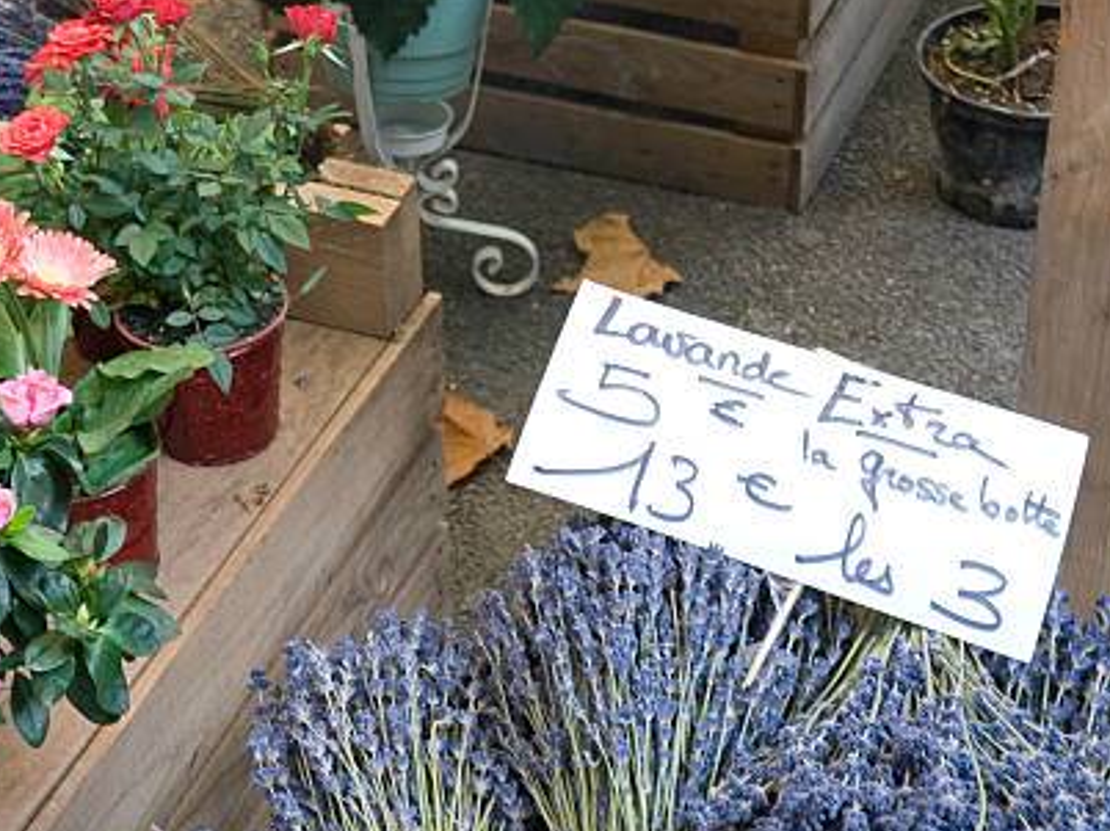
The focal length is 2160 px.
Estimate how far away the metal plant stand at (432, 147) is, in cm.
315.9
